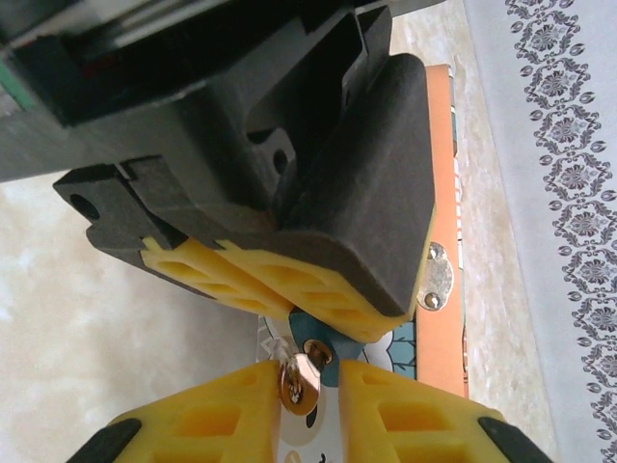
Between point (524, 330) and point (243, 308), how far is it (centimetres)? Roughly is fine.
47 cm
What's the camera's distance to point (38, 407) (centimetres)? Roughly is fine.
15 cm
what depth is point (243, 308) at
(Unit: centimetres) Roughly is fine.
10 cm
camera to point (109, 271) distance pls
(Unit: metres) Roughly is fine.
0.17 m
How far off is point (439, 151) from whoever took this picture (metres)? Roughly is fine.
0.14 m
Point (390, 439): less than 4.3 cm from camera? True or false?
false
